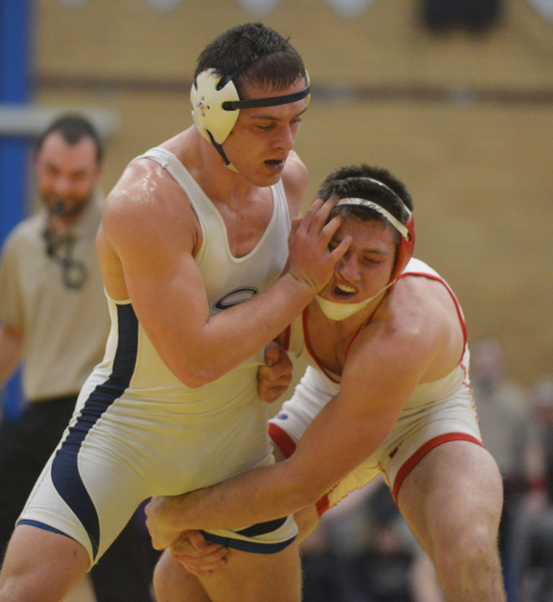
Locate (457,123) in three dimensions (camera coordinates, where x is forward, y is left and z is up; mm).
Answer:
(22219, -2221, 2177)

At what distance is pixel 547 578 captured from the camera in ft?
41.7

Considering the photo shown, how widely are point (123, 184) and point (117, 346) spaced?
763 millimetres

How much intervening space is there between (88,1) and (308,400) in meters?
14.7

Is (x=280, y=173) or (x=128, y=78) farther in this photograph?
(x=128, y=78)

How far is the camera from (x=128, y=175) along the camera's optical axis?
19.2 feet

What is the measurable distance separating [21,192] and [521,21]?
6.34m

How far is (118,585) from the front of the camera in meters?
8.55

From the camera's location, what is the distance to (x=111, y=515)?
604 cm

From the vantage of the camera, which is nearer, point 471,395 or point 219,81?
point 219,81

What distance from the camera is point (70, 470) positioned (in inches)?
235

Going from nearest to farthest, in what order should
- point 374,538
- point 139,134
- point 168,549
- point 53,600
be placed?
point 53,600
point 168,549
point 374,538
point 139,134

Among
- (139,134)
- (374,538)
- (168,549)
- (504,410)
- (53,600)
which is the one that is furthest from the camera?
(139,134)

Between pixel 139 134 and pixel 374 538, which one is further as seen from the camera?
pixel 139 134

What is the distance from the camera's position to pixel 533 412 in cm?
1859

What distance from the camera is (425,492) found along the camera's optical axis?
652 cm

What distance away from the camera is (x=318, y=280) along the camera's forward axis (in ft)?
19.3

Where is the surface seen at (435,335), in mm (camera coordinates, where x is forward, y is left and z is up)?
(6254, -548, -121)

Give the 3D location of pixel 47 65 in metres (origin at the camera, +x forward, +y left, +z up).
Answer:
(21.58, 2.73, 2.80)

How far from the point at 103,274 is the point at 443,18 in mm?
15895

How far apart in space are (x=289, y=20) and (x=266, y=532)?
15.6 meters

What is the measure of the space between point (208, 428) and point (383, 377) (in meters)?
0.75

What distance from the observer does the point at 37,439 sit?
363 inches
